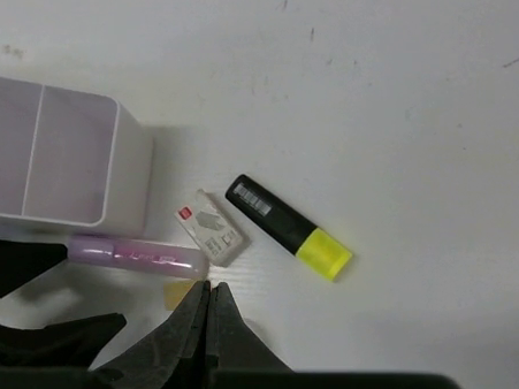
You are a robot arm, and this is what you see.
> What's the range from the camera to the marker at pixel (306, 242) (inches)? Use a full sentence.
Looking through the camera, the marker at pixel (306, 242) is about 12.9 in away.
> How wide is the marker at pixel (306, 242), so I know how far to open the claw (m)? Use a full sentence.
The marker at pixel (306, 242) is roughly 0.025 m across.
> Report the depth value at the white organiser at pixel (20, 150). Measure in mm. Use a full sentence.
The range from the camera to the white organiser at pixel (20, 150) is 352 mm.
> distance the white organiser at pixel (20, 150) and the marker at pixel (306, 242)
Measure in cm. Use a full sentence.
The marker at pixel (306, 242) lies at a distance from the white organiser at pixel (20, 150) of about 23.2 cm.
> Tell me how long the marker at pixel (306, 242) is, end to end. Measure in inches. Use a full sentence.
Taking its longest dimension, the marker at pixel (306, 242) measures about 4.1 in.
